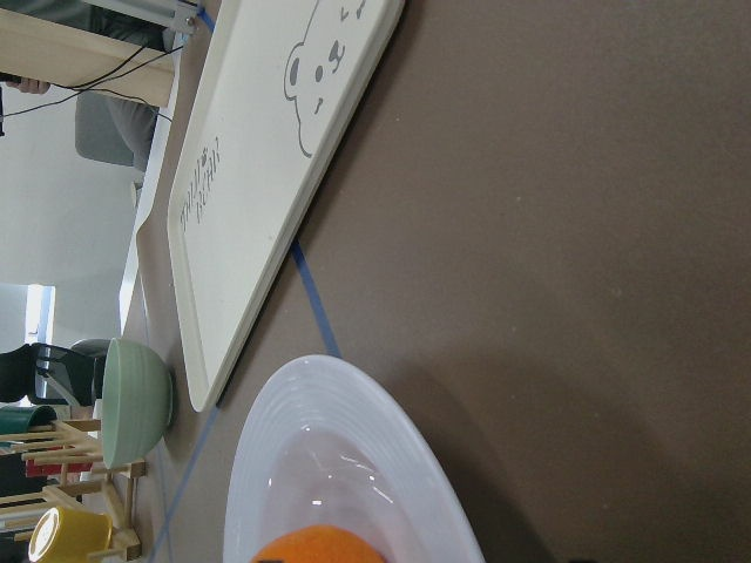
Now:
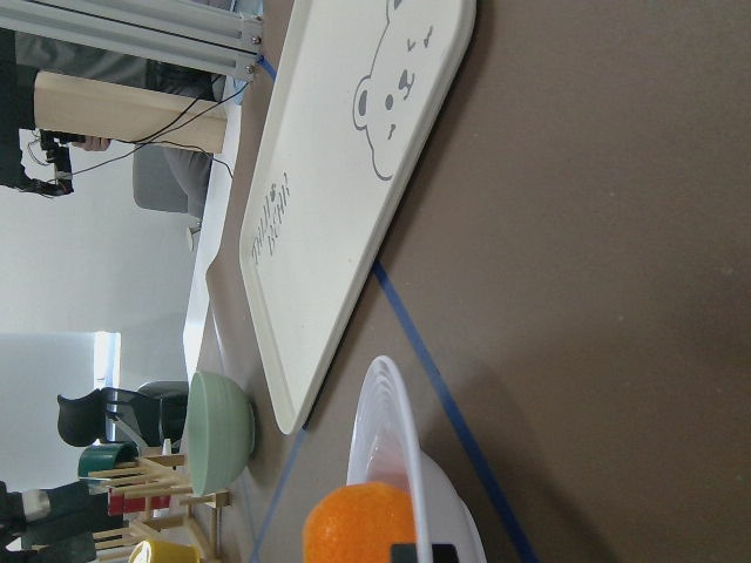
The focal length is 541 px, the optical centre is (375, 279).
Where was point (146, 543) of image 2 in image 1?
[54, 511]
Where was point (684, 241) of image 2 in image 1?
[580, 256]
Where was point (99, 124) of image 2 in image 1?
[33, 66]
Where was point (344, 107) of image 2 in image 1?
[276, 73]
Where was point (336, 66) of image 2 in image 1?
[272, 27]
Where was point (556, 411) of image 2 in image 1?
[448, 417]
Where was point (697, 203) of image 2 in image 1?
[596, 218]
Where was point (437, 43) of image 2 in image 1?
[368, 16]
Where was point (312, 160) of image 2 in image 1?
[243, 126]
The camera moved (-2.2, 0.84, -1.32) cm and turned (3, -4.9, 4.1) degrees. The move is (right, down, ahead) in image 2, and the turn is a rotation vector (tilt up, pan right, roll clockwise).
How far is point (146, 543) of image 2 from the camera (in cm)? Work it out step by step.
Same point in image 1: (54, 511)
Lens distortion: small
Corrected for the turn = (54, 511) rotated by (-3, 4.9, -4.1) degrees = (124, 555)
Parallax in x = 124 - 146 = -22 px
Pixels from centre = 124 - 375 = -251 px
Depth = (focal length × move right - pixels from centre × move ahead) / parallax = (541 × (-2.2) - (-251) × (-1.32)) / (-22) = (-1190.2 - 331.32) / (-22) = -1521.52 / (-22) = 69.2 cm
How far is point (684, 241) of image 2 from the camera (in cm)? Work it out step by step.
Same point in image 1: (580, 256)
Lens distortion: small
Corrected for the turn = (580, 256) rotated by (-3, 4.9, -4.1) degrees = (633, 267)
Parallax in x = 633 - 684 = -51 px
Pixels from centre = 633 - 375 = 258 px
Depth = (focal length × move right - pixels from centre × move ahead) / parallax = (541 × (-2.2) - 258 × (-1.32)) / (-51) = (-1190.2 - (-340.56)) / (-51) = -849.64 / (-51) = 16.7 cm
